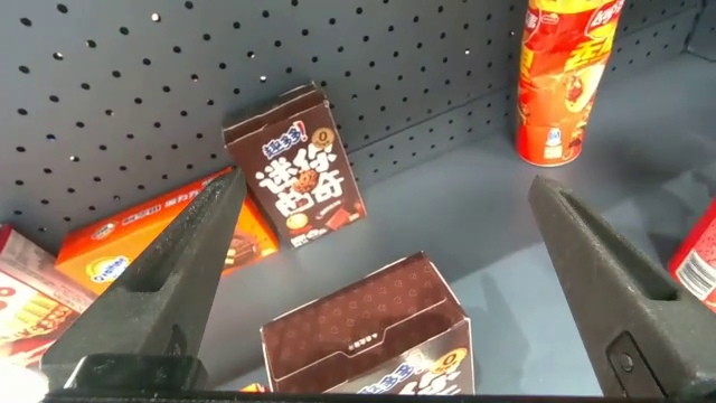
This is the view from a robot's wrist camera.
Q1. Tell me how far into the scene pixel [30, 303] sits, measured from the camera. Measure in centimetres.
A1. 32.0

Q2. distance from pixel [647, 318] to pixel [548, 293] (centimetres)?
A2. 26.8

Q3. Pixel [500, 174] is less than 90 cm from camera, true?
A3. yes

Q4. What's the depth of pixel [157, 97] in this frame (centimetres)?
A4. 30.2

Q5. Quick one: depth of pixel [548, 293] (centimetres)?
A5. 31.0

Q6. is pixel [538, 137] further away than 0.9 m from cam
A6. no

